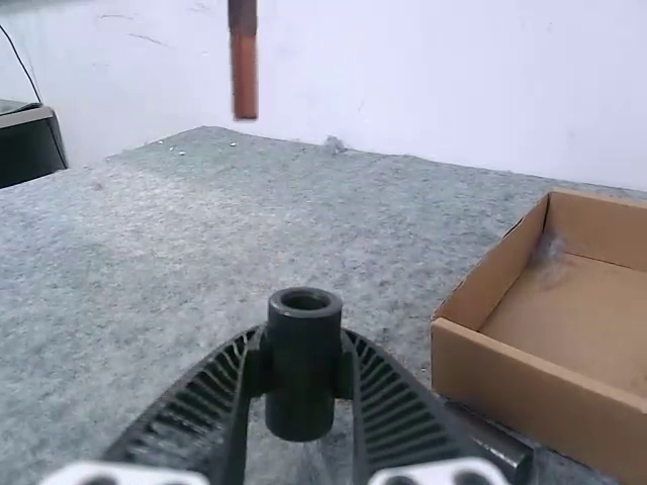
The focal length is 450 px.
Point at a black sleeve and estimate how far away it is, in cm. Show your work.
Position in the image: (301, 364)
Endpoints: (300, 287), (302, 440)
Size in the image = √((302 - 300)² + (440 - 287)²) = 153 px
True size ≈ 3.9 cm
Depth = focal length · true size / size in the image = 450 · 3.9 / 153 = 11.5 cm
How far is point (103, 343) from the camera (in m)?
0.26
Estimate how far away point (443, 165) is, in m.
0.47
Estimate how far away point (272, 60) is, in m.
0.56
